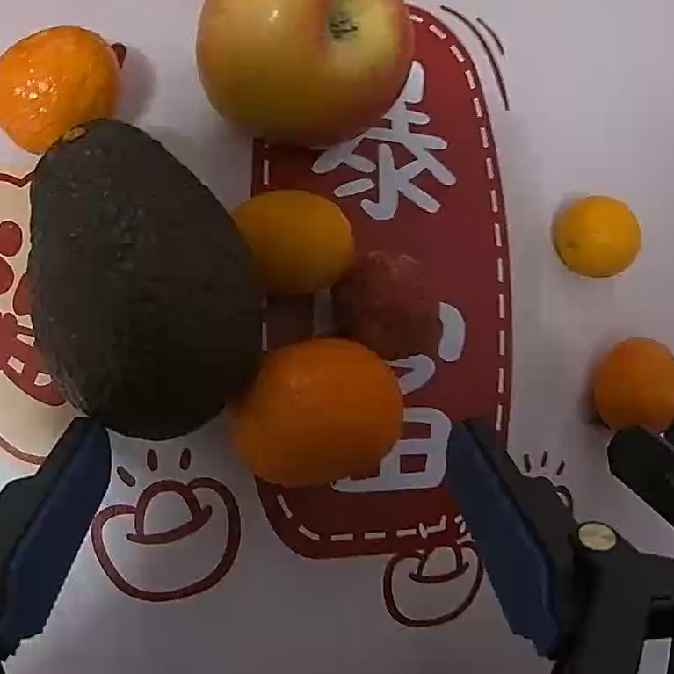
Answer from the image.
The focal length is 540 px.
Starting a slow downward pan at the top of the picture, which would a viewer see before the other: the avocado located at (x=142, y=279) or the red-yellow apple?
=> the red-yellow apple
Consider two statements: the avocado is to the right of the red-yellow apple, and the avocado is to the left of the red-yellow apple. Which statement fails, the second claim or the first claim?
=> the first claim
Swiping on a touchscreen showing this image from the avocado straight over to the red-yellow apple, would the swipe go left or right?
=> right
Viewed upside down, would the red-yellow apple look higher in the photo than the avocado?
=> no
